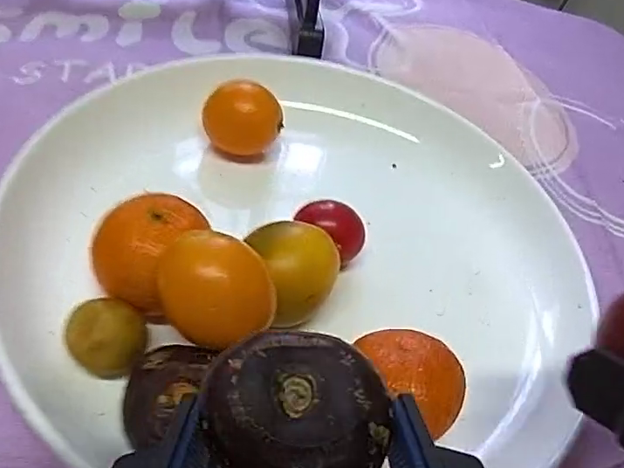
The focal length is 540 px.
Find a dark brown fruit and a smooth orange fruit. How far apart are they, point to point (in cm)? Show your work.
Dark brown fruit: at (296, 409), depth ≈ 10.8 cm
Smooth orange fruit: at (214, 283), depth ≈ 15.7 cm
Offset in the image plane ≈ 3.5 cm
Depth offset = 15.7 − 10.8 = 4.9 cm
Total distance = √(offset in the image plane² + depth offset²) = √(3.5² + 4.9²) = 6.0 cm
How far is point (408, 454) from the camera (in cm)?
9.9
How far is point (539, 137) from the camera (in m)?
0.333
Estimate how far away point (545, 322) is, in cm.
22.4
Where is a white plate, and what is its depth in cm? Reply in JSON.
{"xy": [470, 256], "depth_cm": 25.5}
